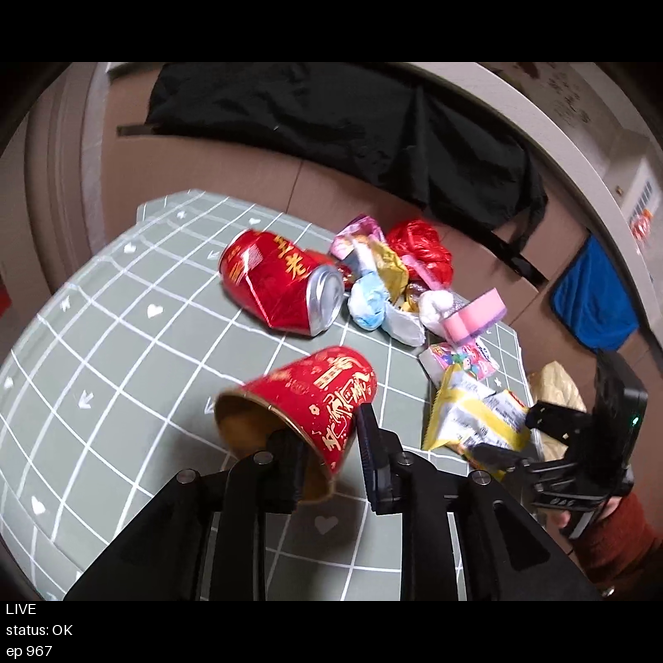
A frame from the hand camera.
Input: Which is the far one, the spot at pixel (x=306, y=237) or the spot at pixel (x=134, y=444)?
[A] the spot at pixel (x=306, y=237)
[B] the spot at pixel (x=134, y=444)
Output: [A] the spot at pixel (x=306, y=237)
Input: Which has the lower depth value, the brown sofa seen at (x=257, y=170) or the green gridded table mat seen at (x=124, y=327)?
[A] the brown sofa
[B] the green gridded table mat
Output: [B] the green gridded table mat
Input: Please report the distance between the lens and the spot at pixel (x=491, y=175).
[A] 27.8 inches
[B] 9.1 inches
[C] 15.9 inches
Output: [B] 9.1 inches
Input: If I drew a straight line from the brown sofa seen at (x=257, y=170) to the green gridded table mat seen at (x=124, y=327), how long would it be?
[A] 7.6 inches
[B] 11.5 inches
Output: [B] 11.5 inches
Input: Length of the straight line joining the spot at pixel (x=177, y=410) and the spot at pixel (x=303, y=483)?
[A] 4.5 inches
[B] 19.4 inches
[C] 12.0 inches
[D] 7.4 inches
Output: [A] 4.5 inches
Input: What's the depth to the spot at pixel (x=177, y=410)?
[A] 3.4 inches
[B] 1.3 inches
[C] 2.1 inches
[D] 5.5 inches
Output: [D] 5.5 inches
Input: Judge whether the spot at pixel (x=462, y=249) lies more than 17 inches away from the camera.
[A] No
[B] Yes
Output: [A] No
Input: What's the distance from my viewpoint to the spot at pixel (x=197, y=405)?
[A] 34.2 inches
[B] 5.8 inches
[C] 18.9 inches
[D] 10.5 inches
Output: [B] 5.8 inches
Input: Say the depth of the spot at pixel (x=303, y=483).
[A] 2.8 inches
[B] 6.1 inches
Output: [A] 2.8 inches
